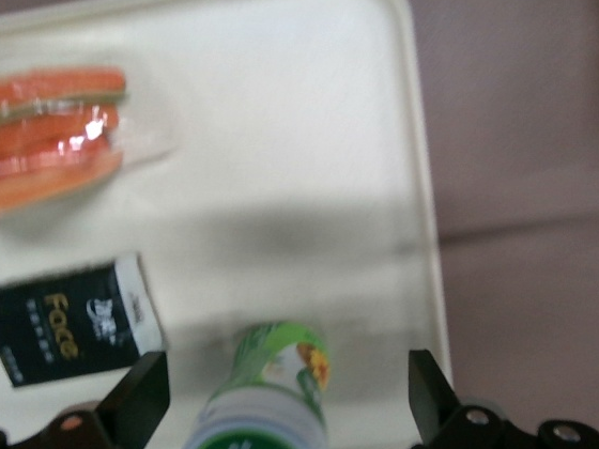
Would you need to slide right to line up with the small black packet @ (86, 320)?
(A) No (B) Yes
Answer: (A)
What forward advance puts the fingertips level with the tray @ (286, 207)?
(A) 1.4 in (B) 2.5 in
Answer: (B)
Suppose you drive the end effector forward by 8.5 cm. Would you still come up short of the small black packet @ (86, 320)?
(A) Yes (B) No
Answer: (B)
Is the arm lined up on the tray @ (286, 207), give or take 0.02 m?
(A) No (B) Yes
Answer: (A)
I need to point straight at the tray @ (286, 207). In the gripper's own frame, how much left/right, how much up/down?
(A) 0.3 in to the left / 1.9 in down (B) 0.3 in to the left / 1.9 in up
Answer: (B)
